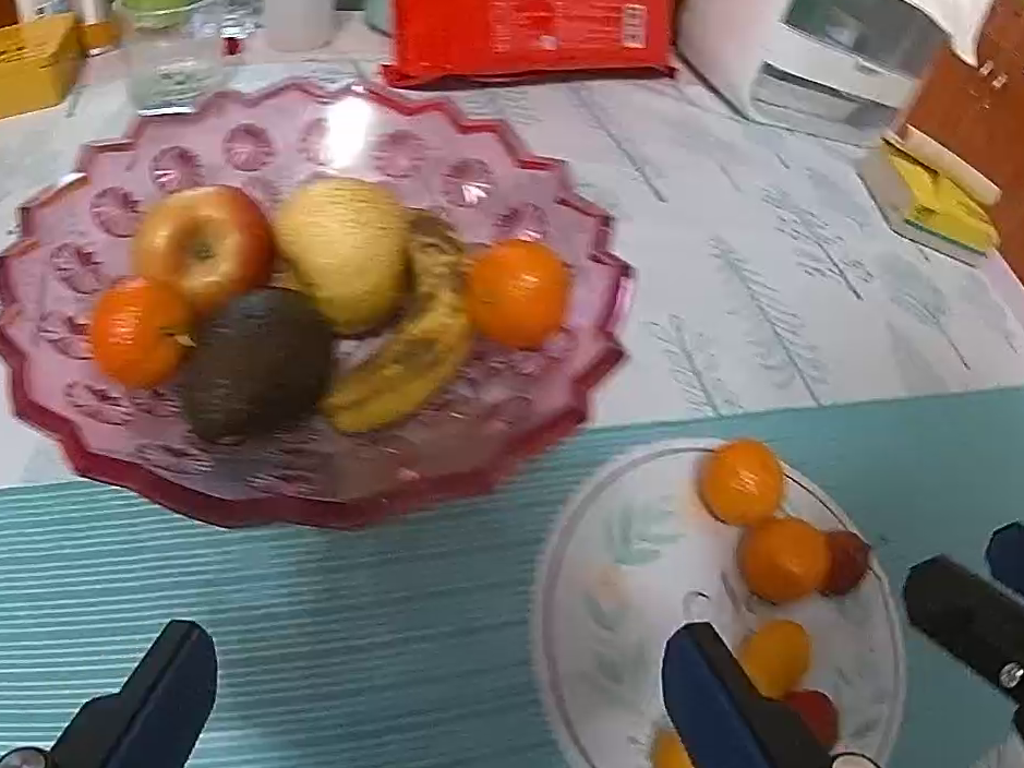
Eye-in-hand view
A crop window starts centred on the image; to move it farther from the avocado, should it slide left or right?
right
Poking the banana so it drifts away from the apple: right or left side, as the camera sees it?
left
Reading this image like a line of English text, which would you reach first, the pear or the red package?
the pear
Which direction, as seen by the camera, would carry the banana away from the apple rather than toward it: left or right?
right
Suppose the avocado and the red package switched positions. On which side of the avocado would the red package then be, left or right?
left
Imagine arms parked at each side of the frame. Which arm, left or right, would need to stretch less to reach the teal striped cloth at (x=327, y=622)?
left
